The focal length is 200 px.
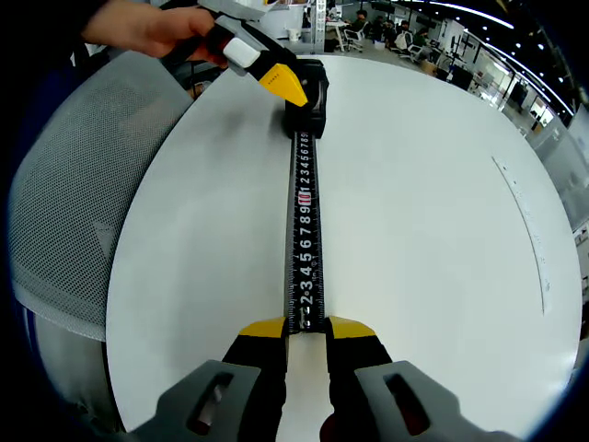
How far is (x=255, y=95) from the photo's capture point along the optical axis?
0.276 meters

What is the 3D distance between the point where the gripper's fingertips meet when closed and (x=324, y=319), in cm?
1.7

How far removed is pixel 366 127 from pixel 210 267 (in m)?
0.242

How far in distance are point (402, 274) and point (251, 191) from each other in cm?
15.2

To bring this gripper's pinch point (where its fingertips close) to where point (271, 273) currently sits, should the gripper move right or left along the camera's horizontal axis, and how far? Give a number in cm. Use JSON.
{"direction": "left", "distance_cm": 2.7}

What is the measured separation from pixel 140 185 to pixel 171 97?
203mm

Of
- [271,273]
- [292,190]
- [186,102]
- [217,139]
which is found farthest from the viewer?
[186,102]

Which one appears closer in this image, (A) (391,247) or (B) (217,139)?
(A) (391,247)

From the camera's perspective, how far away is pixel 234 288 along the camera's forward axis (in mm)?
138

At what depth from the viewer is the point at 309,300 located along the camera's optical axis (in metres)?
0.117

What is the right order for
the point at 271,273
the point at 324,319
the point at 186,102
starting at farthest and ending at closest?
the point at 186,102, the point at 271,273, the point at 324,319

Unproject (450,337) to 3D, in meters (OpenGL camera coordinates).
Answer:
(0.127, -0.095, -0.110)

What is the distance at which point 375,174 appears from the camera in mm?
186

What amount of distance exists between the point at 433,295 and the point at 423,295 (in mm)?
10

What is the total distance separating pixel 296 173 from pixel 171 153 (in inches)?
7.56

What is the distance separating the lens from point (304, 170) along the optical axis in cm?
17.0

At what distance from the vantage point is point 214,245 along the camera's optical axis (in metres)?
0.154

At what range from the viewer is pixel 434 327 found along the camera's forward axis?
11.7cm

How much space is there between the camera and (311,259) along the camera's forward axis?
0.131 metres

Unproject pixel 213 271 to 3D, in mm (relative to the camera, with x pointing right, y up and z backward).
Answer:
(-71, -36, -144)

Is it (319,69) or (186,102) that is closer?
(319,69)

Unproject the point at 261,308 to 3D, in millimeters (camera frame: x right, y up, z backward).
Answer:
(-29, -59, -131)

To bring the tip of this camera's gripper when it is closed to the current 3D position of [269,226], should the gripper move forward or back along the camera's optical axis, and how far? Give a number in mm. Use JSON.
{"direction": "forward", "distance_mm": 36}

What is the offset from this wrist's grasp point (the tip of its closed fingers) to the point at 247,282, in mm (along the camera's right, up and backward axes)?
(-45, 19, -14)

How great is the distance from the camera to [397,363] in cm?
5.5

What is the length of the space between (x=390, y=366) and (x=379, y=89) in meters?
0.413

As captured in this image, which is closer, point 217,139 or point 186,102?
point 217,139
